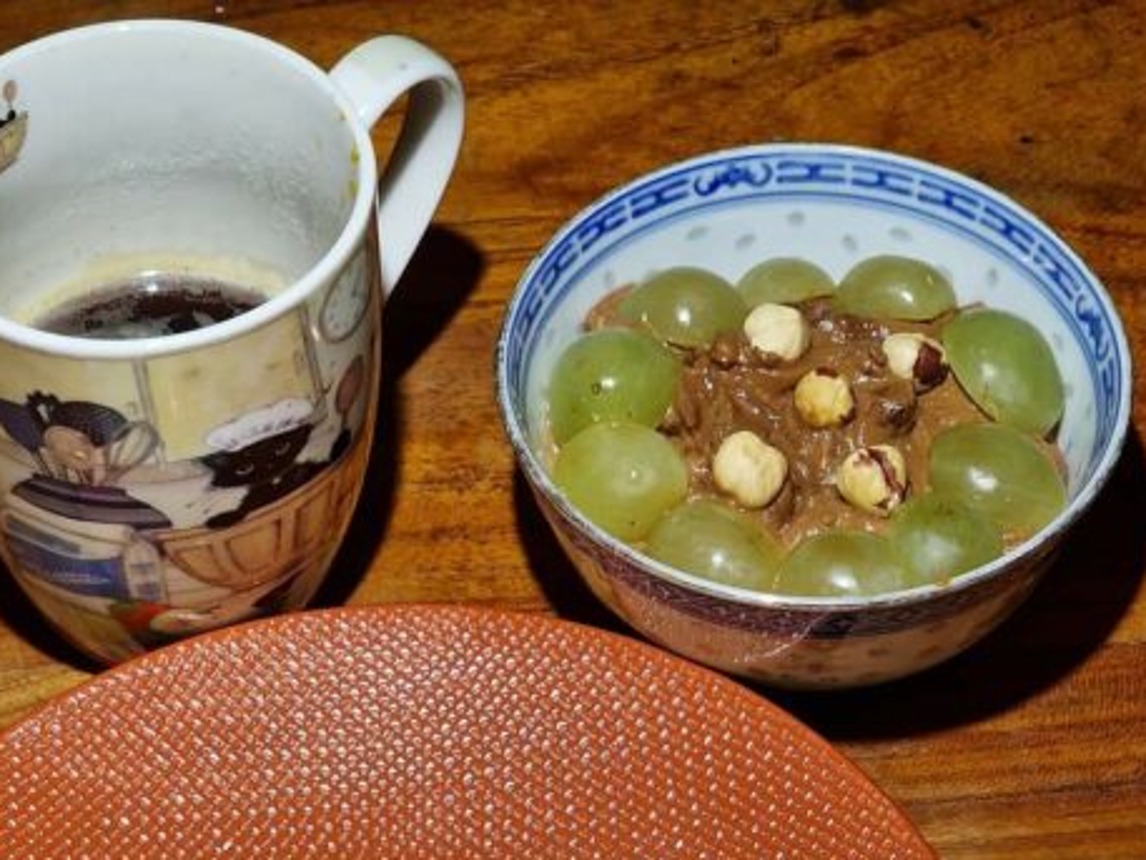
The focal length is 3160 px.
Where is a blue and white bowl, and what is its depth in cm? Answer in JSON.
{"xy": [828, 236], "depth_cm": 63.0}
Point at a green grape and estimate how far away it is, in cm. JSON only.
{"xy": [610, 382], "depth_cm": 59.0}
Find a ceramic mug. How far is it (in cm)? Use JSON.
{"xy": [204, 402], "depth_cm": 53.0}
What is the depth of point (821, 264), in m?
0.634
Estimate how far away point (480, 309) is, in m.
0.662
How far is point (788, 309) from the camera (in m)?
0.603
